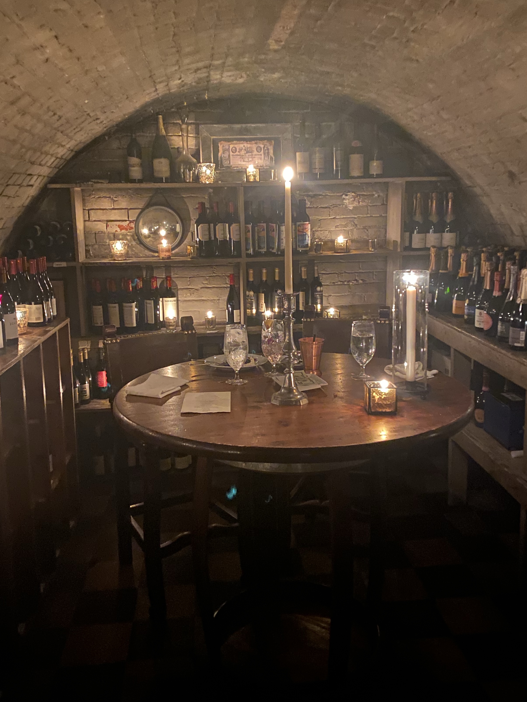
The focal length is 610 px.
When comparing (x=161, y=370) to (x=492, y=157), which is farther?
(x=492, y=157)

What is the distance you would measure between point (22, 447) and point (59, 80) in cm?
155

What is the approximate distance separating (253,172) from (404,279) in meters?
1.75

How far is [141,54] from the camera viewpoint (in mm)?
2790

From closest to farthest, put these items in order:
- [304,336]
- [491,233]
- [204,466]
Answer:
[204,466], [304,336], [491,233]

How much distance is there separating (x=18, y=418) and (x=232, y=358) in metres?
0.95

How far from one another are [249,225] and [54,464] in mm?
1941

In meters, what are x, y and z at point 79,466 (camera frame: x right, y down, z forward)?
(-1.14, 0.72, 3.83)

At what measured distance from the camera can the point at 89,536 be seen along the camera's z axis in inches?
126

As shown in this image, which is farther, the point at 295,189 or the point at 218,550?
the point at 295,189

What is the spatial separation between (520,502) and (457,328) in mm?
1094

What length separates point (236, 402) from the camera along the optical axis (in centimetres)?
217

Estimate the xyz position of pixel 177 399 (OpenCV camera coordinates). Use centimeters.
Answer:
(-31, 17, 222)

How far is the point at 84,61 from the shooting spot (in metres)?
2.55

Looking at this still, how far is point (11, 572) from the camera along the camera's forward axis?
229 cm

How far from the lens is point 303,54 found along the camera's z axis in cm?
321

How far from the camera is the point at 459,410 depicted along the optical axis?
6.57 ft

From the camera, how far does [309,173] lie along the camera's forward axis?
4.06 metres

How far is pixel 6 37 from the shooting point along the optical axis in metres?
1.97

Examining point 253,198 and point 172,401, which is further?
point 253,198

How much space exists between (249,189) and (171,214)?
56 centimetres

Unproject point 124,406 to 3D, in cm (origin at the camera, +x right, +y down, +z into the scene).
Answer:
(-49, 19, 215)

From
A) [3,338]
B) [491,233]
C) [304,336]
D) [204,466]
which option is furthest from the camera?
[491,233]
